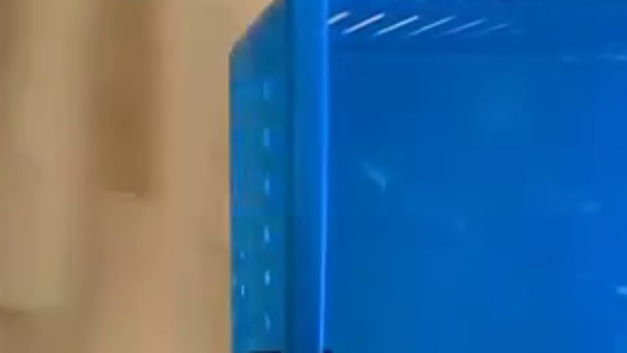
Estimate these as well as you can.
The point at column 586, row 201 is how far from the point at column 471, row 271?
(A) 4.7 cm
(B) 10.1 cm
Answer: (A) 4.7 cm
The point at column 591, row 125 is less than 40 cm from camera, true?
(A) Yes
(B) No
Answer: (A) Yes
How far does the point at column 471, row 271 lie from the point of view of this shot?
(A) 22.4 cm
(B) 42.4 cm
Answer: (A) 22.4 cm
